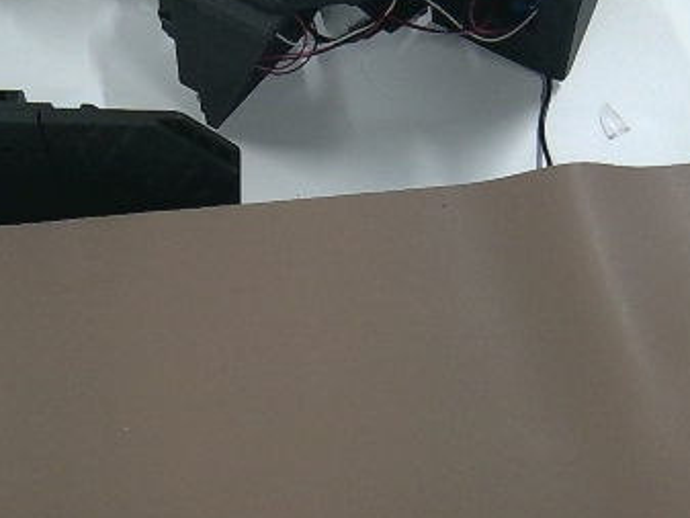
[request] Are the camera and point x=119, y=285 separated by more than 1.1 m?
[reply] No.
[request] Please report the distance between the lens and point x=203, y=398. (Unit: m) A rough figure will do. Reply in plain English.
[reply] 0.48 m or so.
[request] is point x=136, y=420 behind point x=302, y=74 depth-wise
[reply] No.
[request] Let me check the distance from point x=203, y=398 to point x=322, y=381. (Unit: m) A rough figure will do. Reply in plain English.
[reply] About 0.06 m, straight-line.
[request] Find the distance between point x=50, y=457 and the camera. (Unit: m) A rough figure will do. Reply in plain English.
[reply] The camera is 0.46 m from point x=50, y=457.
